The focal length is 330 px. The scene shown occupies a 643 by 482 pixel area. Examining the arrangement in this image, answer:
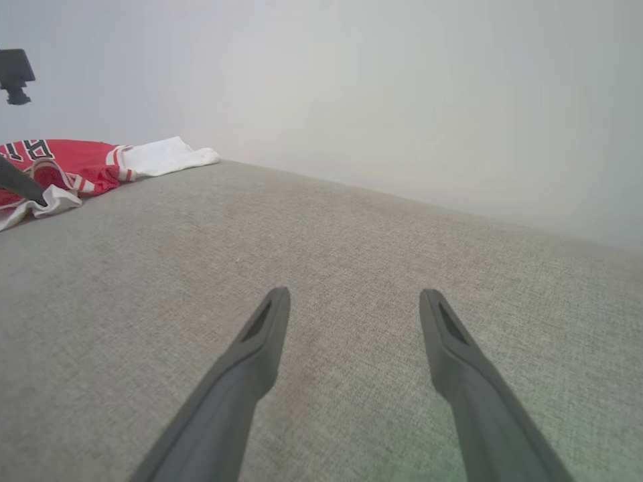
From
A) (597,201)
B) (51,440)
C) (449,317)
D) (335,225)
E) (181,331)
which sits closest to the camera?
(449,317)

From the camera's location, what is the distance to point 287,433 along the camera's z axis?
0.396 feet

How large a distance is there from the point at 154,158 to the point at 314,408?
0.388 m

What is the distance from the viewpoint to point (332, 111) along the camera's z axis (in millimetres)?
478

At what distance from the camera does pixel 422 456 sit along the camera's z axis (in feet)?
0.358

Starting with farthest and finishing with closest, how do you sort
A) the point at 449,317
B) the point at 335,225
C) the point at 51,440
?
the point at 335,225 > the point at 51,440 > the point at 449,317

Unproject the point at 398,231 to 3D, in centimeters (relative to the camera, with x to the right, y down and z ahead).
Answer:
(5.7, -0.7, 24.3)

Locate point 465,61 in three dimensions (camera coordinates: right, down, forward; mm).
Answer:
(161, -200, 356)

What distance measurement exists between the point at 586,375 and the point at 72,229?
0.346m

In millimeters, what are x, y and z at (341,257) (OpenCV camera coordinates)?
(13, 11, 213)

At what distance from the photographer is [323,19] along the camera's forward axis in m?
0.429

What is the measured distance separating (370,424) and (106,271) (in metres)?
0.187

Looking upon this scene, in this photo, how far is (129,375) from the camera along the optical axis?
0.149m

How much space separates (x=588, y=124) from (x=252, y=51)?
457 millimetres

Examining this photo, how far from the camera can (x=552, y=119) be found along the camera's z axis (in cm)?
33.0

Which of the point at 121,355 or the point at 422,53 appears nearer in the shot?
the point at 121,355

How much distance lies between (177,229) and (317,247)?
0.112 meters

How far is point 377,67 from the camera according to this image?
1.369 ft

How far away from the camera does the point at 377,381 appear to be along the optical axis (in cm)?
13.5

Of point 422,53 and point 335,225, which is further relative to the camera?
point 422,53

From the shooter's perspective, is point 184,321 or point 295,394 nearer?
point 295,394

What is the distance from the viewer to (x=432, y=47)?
1.208ft

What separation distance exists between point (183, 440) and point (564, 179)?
16.61 inches
